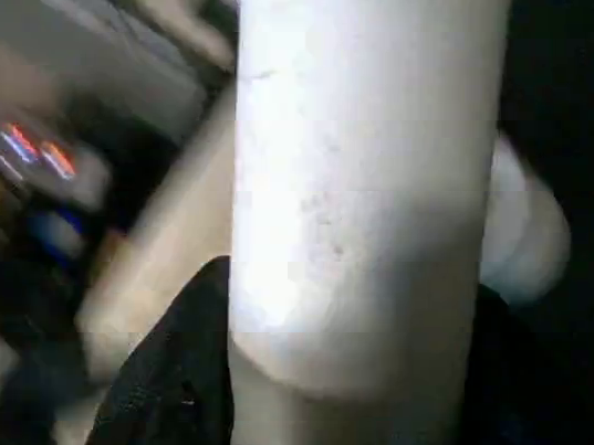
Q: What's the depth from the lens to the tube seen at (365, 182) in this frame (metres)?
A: It's roughly 0.063 metres from the lens.
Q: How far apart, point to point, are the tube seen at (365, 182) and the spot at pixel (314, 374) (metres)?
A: approx 0.030 metres
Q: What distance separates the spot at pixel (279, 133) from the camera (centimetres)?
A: Somewhere near 6.5 centimetres.
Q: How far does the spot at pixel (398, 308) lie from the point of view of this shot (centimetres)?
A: 6.5 centimetres or so.
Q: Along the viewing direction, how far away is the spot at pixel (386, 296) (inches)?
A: About 2.5 inches from the camera.
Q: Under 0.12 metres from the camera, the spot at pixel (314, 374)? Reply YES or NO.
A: YES
